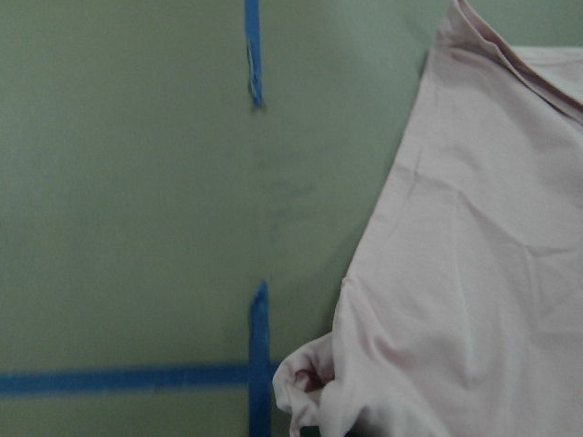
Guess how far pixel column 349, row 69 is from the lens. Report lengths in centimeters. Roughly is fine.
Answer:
Approx. 27 cm.
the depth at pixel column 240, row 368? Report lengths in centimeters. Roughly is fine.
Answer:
Approx. 21 cm.
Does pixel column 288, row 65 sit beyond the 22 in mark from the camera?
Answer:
Nope.
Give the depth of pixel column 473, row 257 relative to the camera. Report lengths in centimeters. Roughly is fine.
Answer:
Approx. 23 cm.
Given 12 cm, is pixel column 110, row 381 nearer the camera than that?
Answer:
Nope.
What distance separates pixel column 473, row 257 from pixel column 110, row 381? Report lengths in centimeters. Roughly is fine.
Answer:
Approx. 19 cm.
